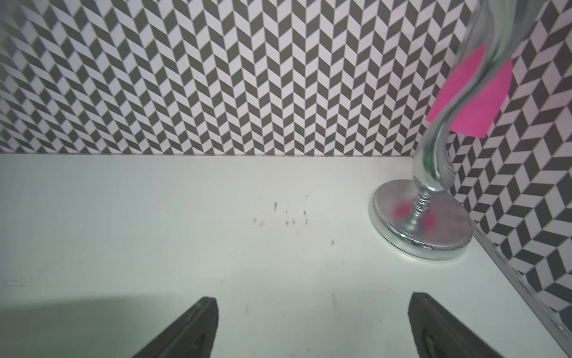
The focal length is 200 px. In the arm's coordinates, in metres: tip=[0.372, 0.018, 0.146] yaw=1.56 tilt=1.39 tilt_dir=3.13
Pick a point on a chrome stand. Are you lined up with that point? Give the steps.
Chrome stand: at (423, 222)
Spot straight below the gripper: below the picture
Offset right in the picture: about 0.184 m
Offset up in the picture: about 0.165 m
Picture right, in the arm's axes = (cos(yaw), sin(yaw)) = (cos(1.56), sin(1.56)) = (0.011, 1.000)
Picture up, in the arm's axes = (-sin(yaw), cos(yaw)) = (-1.000, 0.011)
Move = offset right * picture right + offset up * picture up = 0.184 * (0.011, 1.000) + 0.165 * (-1.000, 0.011) = (-0.163, 0.186) m
Target = tip + move = (0.372, 0.018) + (-0.163, 0.186) = (0.209, 0.204) m
Distance to move = sqrt((-0.163)^2 + 0.186^2) = 0.247 m
Lined up (within 0.02 m)? 0.247 >= 0.02, so no
